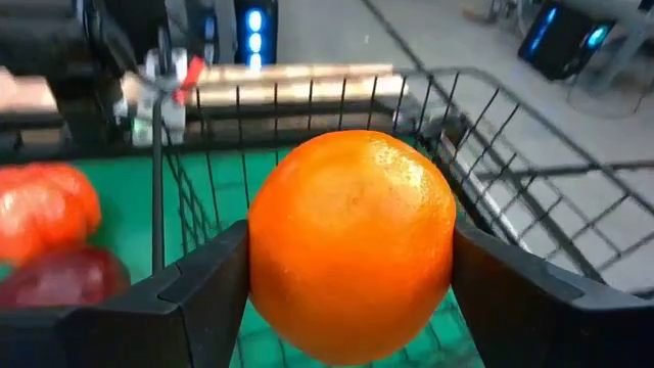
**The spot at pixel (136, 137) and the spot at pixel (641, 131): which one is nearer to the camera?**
The spot at pixel (136, 137).

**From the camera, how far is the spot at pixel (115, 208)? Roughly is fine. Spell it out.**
Thirty centimetres.

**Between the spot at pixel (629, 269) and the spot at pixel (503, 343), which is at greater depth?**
The spot at pixel (629, 269).

